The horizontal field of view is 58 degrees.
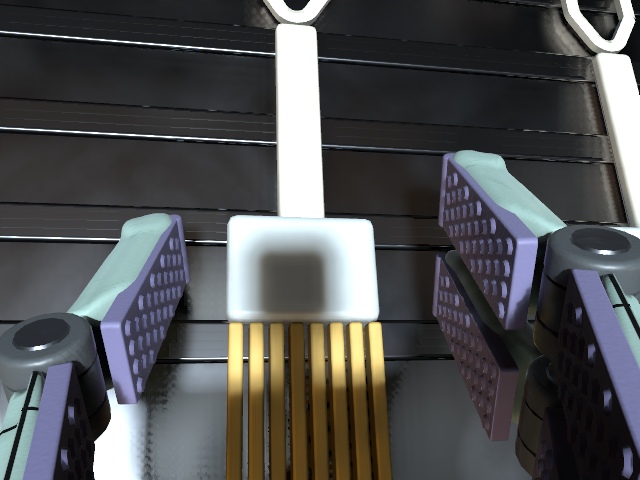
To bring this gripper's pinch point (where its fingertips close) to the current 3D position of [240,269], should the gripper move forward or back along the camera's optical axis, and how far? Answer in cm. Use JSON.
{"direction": "forward", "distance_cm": 3.1}

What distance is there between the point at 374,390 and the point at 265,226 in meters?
0.055

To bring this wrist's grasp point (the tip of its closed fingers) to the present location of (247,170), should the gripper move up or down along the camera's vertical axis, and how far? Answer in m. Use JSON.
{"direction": "up", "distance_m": 0.029}

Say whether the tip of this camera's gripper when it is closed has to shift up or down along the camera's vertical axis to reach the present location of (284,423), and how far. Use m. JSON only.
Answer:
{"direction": "down", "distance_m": 0.040}

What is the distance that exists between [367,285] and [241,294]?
1.42 inches

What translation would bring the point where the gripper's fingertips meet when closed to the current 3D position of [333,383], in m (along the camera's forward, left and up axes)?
(0.026, -0.005, -0.031)

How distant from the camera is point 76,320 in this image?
0.318ft

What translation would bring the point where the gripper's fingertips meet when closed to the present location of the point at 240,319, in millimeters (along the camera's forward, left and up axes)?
(27, 20, -14)

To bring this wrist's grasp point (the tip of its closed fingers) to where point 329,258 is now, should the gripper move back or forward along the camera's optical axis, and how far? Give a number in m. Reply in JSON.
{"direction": "forward", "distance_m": 0.036}

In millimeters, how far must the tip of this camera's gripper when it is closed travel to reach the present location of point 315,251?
37

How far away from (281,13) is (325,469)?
5.70 inches

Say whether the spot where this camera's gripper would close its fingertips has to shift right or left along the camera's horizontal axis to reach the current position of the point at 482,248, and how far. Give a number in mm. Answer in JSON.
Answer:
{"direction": "right", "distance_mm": 32}

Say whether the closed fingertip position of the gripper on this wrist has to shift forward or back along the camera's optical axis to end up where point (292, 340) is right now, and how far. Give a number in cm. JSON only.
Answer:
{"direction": "forward", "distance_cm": 2.8}

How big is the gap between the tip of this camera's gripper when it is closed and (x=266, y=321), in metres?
0.036

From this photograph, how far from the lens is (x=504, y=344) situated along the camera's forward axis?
0.111 m

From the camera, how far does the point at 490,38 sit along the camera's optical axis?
0.216 metres

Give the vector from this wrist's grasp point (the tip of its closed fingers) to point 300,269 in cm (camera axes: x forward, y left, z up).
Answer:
(3.4, 0.4, -0.1)

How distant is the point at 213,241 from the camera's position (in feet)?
0.554

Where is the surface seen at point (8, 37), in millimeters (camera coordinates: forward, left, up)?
(181, 98, 64)

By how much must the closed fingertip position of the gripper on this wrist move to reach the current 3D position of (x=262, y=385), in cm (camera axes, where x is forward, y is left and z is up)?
(2.2, 1.4, -3.1)
